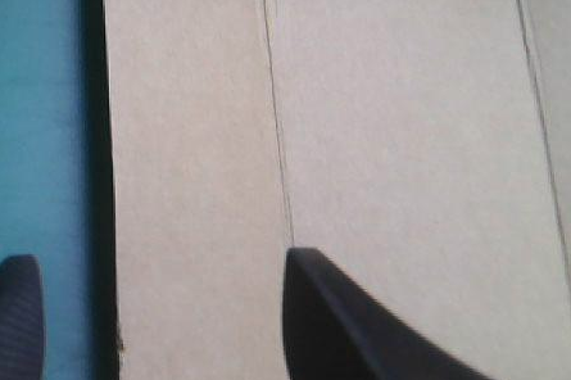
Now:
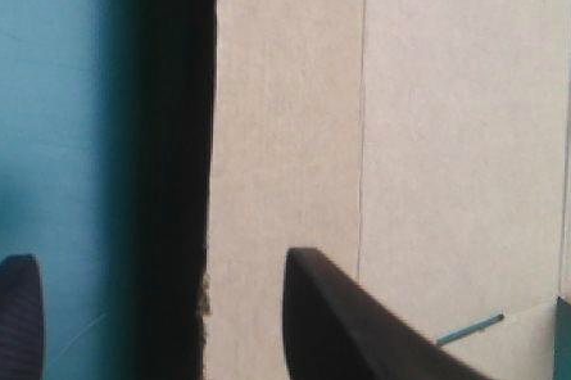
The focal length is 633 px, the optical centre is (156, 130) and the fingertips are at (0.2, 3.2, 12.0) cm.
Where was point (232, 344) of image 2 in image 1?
[148, 374]
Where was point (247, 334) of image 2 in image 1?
[161, 369]
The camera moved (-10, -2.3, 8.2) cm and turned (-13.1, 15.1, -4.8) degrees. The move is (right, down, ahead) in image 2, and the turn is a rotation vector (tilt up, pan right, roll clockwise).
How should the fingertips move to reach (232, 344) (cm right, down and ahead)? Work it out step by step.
Match in image 1: (148, 374)
Lens distortion: small
Corrected for the turn = (148, 374) rotated by (13.1, -15.1, 4.8) degrees = (-33, 216)
Shift in x = -33 - 232 = -265 px
Pixels from centre = -33 - 156 = -189 px
Depth = (focal length * move right - pixels from centre * move ahead) / shift = (633 * (-10) - (-189) * 8.2) / (-265) = (-6330 - (-1549.8)) / (-265) = -4780.2 / (-265) = 18.0 cm
Right of the camera = (x - centre x) * depth / focal length = (232 - 156) * 18.0 / 633 = 2.2 cm
Down from the camera = (y - centre y) * depth / focal length = (344 - 130) * 18.0 / 633 = 6.1 cm
From the fingertips = (right, down, depth) - fingertips = (2.2, 6.1, 18.0) - (0.2, 3.2, 12.0) = (2.0, 2.9, 6.0) cm
Would closing now pinch that exact spot? no
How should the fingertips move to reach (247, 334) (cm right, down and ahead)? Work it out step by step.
Match in image 1: (161, 369)
Lens distortion: small
Corrected for the turn = (161, 369) rotated by (13.1, -15.1, 4.8) degrees = (-19, 212)
Shift in x = -19 - 247 = -266 px
Pixels from centre = -19 - 156 = -175 px
Depth = (focal length * move right - pixels from centre * move ahead) / shift = (633 * (-10) - (-175) * 8.2) / (-266) = (-6330 - (-1435)) / (-266) = -4895 / (-266) = 18.4 cm
Right of the camera = (x - centre x) * depth / focal length = (247 - 156) * 18.4 / 633 = 2.6 cm
Down from the camera = (y - centre y) * depth / focal length = (334 - 130) * 18.4 / 633 = 5.9 cm
From the fingertips = (right, down, depth) - fingertips = (2.6, 5.9, 18.4) - (0.2, 3.2, 12.0) = (2.4, 2.7, 6.4) cm
Would closing now pinch that exact spot? no
